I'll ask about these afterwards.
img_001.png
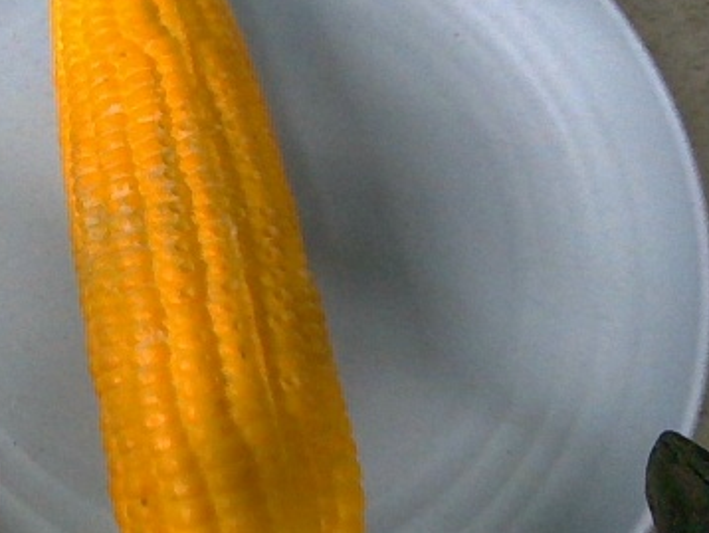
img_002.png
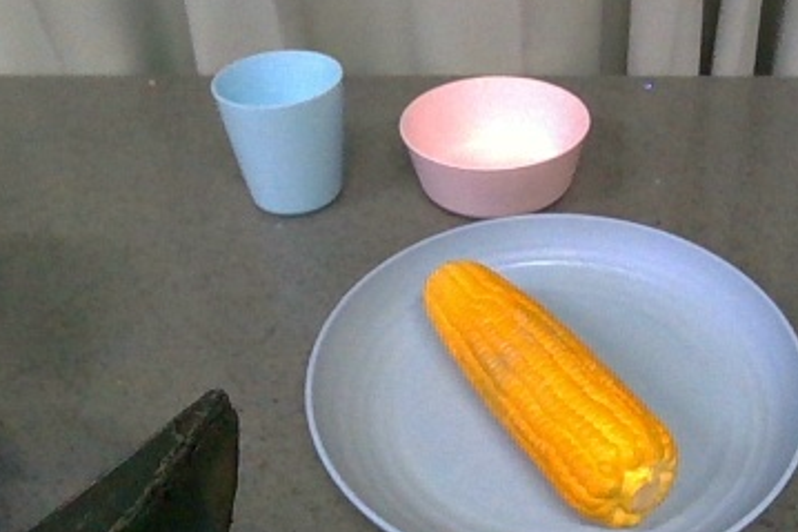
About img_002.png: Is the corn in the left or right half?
right

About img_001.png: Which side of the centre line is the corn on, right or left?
left

